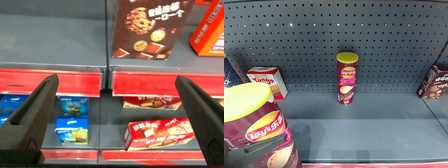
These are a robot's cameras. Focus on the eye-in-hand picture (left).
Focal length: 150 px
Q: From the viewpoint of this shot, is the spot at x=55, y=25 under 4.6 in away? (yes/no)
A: no
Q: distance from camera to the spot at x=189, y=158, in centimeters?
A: 63.0 cm
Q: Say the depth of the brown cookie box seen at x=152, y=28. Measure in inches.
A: 7.9 in
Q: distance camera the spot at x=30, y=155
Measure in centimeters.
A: 5.9 cm
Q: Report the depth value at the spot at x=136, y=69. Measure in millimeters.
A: 235 mm
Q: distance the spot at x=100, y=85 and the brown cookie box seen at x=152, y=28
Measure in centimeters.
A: 11.1 cm
